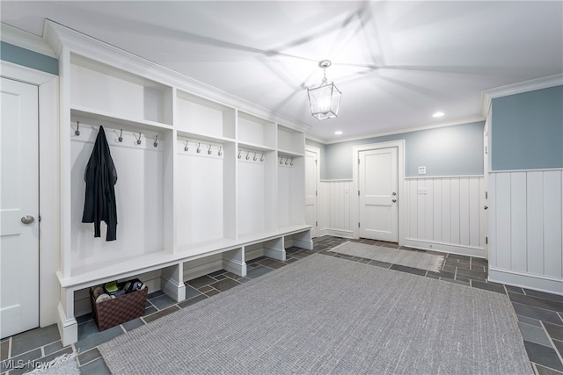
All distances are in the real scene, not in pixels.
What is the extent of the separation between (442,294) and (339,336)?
1503 millimetres

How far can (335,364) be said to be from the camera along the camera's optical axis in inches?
61.6

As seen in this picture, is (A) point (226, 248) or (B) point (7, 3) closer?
(B) point (7, 3)

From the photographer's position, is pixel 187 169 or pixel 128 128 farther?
pixel 187 169

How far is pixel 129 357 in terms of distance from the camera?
163cm

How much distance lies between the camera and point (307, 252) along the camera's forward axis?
4363 mm

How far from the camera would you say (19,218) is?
1933 millimetres

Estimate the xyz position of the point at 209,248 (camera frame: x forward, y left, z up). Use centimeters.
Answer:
(283, 87, -74)

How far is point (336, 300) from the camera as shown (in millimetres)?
2469

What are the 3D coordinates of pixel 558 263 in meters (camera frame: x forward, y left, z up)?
(2.68, -3.16, -0.87)

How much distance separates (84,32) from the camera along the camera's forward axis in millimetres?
1897

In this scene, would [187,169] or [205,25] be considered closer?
[205,25]

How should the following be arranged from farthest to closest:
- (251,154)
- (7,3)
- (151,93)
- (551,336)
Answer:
(251,154) > (151,93) > (551,336) > (7,3)

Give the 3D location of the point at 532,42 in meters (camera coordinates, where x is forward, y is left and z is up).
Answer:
(2.04, -2.19, 1.27)

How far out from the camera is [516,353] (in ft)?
5.45

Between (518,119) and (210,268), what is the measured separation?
444 cm

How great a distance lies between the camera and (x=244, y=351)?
1696 millimetres

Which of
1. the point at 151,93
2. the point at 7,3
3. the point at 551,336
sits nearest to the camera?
the point at 7,3

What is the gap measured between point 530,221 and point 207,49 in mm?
4104

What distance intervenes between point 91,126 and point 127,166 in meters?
0.49

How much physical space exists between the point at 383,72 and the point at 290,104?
137cm

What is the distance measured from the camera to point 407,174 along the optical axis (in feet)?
15.8

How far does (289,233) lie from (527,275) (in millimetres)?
3060
